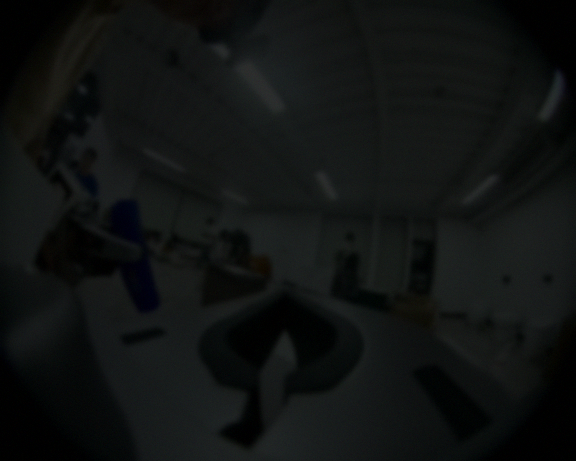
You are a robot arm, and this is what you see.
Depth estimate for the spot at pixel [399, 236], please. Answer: 3.10 metres
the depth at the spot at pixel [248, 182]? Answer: 3.85 metres
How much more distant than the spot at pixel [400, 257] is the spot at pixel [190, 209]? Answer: 1.67 metres
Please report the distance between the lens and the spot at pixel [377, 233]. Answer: 3.34 metres
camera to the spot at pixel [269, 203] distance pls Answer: 5.13 metres
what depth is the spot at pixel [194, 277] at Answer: 2.81 metres
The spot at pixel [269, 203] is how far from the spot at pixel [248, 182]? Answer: 1.43 metres
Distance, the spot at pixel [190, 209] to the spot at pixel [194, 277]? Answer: 3.06 metres
